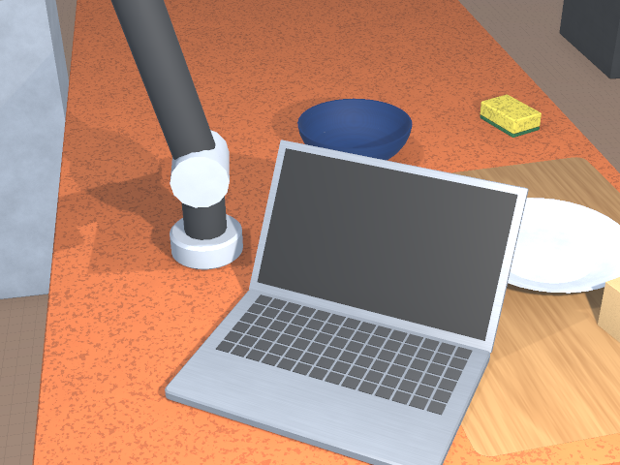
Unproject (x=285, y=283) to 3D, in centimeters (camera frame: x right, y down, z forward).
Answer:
(-3.0, 6.1, 114.2)

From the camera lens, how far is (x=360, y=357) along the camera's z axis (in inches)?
41.14

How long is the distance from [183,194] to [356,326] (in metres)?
0.27

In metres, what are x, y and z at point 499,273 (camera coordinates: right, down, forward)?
(0.210, 0.046, 1.052)

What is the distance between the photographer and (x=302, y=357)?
104.6 centimetres

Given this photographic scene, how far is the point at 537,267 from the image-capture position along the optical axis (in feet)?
3.94

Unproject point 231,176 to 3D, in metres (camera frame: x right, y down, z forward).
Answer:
(-0.118, -0.083, 1.421)

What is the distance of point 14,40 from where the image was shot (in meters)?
1.96

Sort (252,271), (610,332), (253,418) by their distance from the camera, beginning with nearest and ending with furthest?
(253,418) → (610,332) → (252,271)

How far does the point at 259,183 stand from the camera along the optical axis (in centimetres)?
140.3

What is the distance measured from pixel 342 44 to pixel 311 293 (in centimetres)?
86.1

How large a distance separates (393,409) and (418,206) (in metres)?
0.24

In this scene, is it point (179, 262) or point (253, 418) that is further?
point (179, 262)

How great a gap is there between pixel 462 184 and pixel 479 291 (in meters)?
0.12

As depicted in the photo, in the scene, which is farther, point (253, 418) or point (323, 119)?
point (323, 119)

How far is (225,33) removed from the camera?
1924 millimetres

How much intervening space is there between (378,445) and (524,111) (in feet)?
2.51

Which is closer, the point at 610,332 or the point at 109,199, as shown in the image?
the point at 610,332

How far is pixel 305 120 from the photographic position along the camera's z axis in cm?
147.3

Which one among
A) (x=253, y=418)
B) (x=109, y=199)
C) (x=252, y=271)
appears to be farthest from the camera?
(x=109, y=199)

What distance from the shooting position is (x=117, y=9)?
1.05m

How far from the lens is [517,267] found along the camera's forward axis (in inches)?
47.34

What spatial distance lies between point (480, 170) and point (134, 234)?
52.2 centimetres
